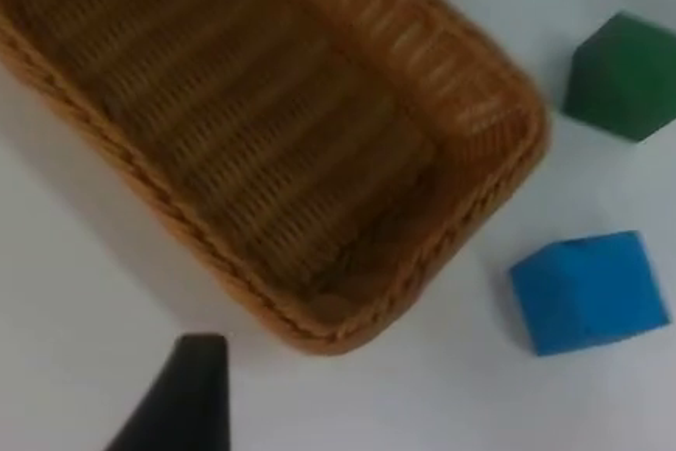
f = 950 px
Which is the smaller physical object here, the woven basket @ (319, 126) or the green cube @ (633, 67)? green cube
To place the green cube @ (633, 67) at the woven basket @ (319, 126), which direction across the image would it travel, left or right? left
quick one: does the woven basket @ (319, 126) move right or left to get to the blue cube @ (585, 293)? right
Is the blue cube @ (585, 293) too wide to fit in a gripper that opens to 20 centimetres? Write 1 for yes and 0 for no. 0
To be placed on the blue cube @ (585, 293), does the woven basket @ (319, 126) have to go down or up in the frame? down
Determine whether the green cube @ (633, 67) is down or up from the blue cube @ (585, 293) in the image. up
